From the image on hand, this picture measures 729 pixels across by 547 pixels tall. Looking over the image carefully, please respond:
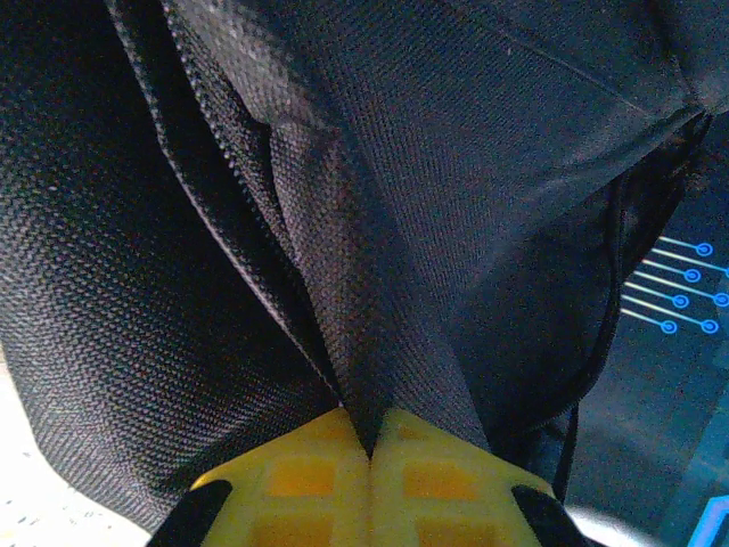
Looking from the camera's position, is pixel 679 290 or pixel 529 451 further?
pixel 679 290

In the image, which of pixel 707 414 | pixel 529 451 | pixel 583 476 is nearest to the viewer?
pixel 529 451

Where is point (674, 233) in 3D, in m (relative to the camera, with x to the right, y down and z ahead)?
(0.421, -0.054, 0.595)

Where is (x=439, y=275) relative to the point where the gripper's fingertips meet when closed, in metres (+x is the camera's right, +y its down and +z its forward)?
(0.019, -0.034, 0.031)

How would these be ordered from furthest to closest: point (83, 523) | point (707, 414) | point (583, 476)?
point (583, 476)
point (707, 414)
point (83, 523)

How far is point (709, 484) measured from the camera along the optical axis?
1.766 ft

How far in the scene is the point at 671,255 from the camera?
0.594 metres

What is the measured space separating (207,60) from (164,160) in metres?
0.019

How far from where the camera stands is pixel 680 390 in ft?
1.858

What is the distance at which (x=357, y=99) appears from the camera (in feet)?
0.284

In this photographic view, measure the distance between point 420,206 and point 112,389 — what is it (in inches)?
2.96

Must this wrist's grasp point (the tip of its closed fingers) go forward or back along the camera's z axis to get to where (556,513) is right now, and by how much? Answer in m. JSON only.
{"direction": "back", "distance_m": 0.037}

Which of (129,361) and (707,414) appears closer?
(129,361)

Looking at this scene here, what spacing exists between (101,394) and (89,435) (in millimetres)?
11

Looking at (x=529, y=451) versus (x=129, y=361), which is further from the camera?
(x=529, y=451)

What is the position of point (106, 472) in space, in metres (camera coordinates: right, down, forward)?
(-0.050, 0.039, 0.085)

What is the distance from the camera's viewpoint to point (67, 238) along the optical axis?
0.227ft

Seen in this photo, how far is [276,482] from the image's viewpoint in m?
0.065

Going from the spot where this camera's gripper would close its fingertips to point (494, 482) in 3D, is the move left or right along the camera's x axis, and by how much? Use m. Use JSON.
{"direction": "right", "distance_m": 0.017}

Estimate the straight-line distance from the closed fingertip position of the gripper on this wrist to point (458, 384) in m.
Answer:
0.023

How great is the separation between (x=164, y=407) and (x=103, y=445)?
1.4 cm

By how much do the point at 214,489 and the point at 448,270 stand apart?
0.084 meters

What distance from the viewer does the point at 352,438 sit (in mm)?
77

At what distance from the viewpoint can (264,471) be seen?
67 mm

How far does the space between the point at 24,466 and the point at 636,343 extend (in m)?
0.676

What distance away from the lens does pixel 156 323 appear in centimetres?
7.7

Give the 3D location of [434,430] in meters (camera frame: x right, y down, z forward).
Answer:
(0.013, 0.028, 0.080)
